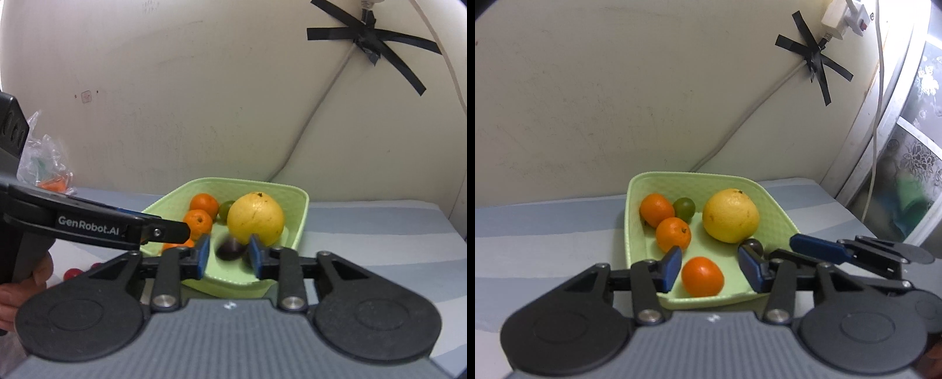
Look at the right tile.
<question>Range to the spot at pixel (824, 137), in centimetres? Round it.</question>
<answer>44 centimetres.</answer>
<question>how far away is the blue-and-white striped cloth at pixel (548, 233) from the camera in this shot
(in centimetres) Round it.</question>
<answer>20 centimetres.</answer>
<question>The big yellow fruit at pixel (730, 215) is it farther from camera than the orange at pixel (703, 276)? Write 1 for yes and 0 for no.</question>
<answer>1</answer>
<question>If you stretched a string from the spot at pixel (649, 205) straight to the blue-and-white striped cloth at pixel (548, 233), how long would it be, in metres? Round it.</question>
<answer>0.13 metres.</answer>
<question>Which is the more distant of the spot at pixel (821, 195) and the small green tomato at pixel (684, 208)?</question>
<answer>The spot at pixel (821, 195).</answer>
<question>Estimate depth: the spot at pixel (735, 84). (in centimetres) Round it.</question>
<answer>27 centimetres.</answer>
